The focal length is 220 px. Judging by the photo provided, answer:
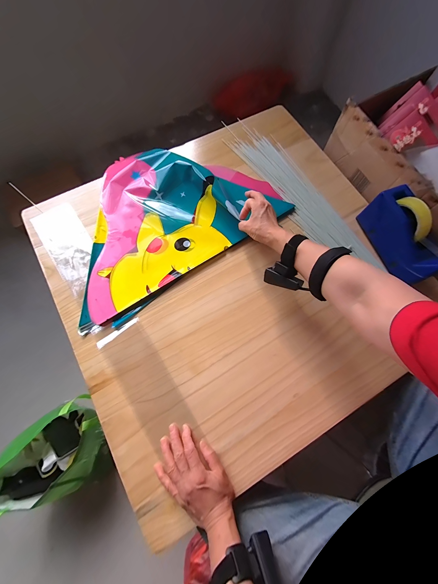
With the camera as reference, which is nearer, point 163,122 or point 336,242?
point 336,242

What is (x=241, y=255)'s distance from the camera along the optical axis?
51.2cm

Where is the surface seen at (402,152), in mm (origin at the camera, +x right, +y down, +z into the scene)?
(408, -309, 457)

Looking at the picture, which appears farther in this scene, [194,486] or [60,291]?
[60,291]

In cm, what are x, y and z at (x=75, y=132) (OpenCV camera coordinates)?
(-78.7, -88.4, 128.4)

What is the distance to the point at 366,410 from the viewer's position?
0.79 metres

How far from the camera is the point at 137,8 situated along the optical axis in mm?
1030

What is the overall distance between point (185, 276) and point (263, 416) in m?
0.34

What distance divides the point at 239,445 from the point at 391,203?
57.4cm

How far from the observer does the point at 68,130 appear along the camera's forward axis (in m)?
1.27

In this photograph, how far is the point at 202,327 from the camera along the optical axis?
0.48 meters

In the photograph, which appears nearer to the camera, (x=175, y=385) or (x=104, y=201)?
(x=175, y=385)

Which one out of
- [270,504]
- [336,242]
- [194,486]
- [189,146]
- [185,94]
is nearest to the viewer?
[194,486]

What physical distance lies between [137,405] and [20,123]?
1.51 m

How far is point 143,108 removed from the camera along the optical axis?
1.31 metres

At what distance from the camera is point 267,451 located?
414 millimetres

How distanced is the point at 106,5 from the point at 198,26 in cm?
40.6

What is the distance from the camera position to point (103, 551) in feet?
3.11

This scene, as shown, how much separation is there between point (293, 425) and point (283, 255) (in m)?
0.33

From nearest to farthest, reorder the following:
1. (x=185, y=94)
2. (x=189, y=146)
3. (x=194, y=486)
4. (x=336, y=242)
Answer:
1. (x=194, y=486)
2. (x=336, y=242)
3. (x=189, y=146)
4. (x=185, y=94)

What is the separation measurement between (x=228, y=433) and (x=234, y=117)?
1.61 meters

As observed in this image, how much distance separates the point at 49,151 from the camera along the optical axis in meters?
1.27

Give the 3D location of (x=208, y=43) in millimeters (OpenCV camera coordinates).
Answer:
(-42, -1206, 1080)
